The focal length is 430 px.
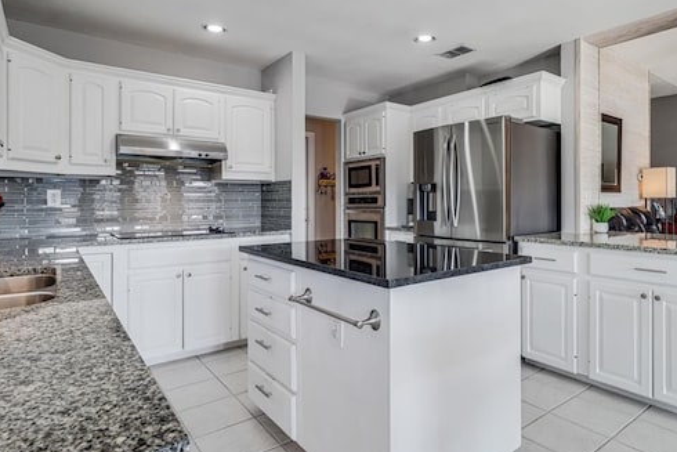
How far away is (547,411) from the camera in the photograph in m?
2.33

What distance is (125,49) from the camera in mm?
3571

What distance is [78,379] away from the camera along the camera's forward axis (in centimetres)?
74

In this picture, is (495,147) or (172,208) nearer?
(495,147)

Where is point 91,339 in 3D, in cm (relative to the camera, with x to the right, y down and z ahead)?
(-52, 24, 95)

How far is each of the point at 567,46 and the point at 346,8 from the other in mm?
1858

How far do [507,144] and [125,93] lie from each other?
2.91m

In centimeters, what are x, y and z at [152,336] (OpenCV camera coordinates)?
(-131, 78, 317)

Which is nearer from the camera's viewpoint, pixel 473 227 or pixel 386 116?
pixel 473 227

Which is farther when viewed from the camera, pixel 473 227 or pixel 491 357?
pixel 473 227

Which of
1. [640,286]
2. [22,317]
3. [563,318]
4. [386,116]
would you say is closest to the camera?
[22,317]

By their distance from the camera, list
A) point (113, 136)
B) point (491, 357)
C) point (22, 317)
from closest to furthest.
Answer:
point (22, 317) → point (491, 357) → point (113, 136)

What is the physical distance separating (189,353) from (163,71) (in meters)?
2.34

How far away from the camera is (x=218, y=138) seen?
12.2 feet

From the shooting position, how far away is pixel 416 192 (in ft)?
12.5

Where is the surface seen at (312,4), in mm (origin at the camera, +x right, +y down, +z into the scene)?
(-163, -1470, 2803)

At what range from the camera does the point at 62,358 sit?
0.84 meters

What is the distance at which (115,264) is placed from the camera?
3.01 m

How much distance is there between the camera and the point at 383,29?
317 centimetres

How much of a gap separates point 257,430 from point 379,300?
1264mm

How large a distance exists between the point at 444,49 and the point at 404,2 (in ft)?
3.17

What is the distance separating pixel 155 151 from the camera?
3.33 meters

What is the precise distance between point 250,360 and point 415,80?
3.42 meters
